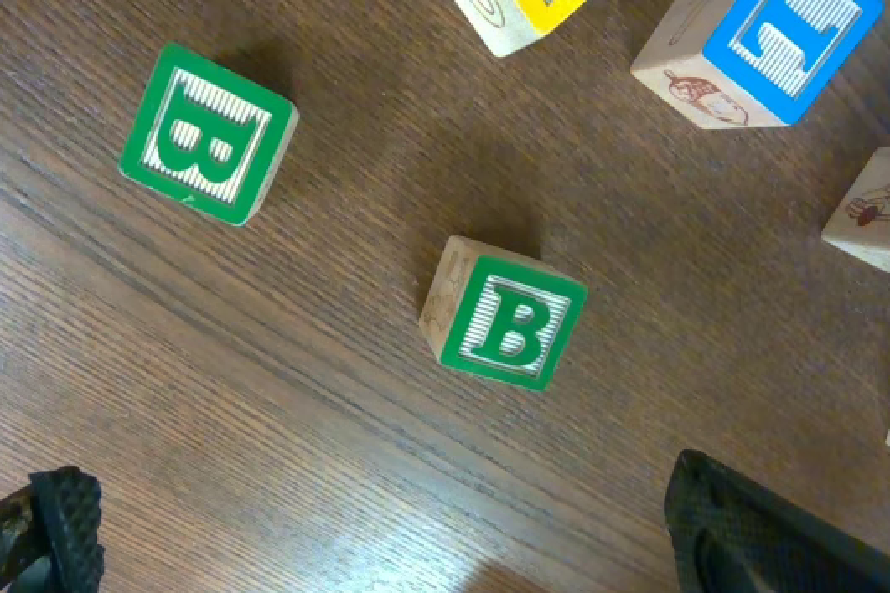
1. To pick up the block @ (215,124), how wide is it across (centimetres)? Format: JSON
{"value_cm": 3.1}
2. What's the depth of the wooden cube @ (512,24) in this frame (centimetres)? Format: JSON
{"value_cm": 12.6}
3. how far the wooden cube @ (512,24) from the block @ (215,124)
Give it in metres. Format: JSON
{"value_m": 0.072}
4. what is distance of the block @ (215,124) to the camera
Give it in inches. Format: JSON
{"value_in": 4.6}
